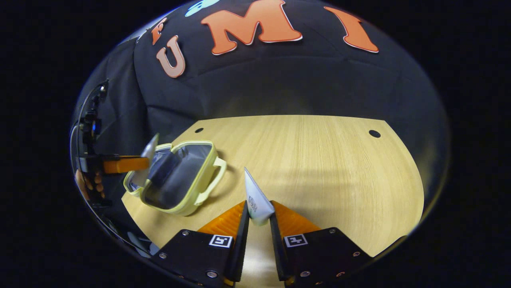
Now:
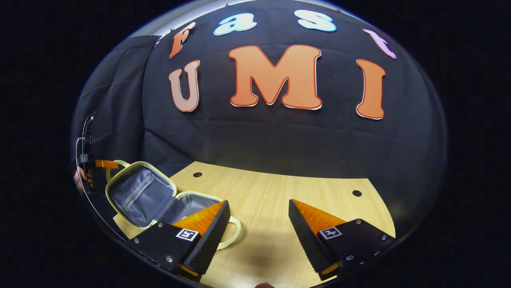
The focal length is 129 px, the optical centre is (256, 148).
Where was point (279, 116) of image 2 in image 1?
[262, 52]
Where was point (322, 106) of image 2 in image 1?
[303, 37]
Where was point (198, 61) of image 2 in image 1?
[176, 36]
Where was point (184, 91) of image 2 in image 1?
[171, 61]
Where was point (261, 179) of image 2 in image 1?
[261, 121]
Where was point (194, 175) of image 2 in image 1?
[195, 131]
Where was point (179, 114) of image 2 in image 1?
[172, 80]
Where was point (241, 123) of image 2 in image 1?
[228, 68]
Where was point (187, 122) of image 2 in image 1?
[181, 85]
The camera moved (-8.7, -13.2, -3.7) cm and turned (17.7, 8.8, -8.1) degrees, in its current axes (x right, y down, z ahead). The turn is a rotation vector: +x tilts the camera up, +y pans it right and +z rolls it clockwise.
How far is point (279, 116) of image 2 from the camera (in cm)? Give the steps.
Match in image 1: (262, 52)
Lens distortion: too large to triangulate
Estimated depth: about 50.4 cm
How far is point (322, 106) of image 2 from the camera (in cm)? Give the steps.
Match in image 1: (303, 37)
Lens distortion: too large to triangulate
Estimated depth: about 42.8 cm
